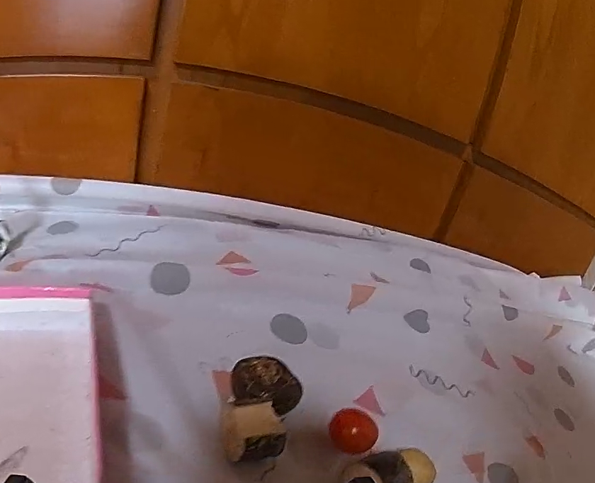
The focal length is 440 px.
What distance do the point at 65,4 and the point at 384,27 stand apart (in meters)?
0.32

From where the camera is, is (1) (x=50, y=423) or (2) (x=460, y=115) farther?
(2) (x=460, y=115)

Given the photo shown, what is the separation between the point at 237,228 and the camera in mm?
442

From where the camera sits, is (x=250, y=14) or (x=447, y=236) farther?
(x=447, y=236)

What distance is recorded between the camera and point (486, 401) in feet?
1.13

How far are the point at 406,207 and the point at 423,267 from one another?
81mm

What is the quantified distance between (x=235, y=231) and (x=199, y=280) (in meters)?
0.12

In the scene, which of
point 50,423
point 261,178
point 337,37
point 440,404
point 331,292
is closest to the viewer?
point 50,423

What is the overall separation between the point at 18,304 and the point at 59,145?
9.48 inches

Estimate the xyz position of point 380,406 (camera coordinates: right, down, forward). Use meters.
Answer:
(0.063, 0.112, 0.293)

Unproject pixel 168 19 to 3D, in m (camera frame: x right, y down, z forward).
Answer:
(-0.109, -0.231, 0.387)

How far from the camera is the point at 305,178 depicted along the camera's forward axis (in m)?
0.50

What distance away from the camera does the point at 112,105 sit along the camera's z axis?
406 millimetres

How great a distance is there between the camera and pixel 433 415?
303mm

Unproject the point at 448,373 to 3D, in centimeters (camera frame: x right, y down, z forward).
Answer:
(13.8, 10.6, 35.9)

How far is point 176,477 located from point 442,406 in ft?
0.73

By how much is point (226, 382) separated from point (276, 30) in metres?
0.35

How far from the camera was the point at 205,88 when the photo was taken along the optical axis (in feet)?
1.41

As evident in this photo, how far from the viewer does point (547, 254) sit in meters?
0.65

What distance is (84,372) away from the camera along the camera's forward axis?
0.713ft

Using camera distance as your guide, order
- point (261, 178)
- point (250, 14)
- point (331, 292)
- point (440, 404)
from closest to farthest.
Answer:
point (440, 404) → point (331, 292) → point (250, 14) → point (261, 178)

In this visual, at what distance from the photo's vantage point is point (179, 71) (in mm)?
417
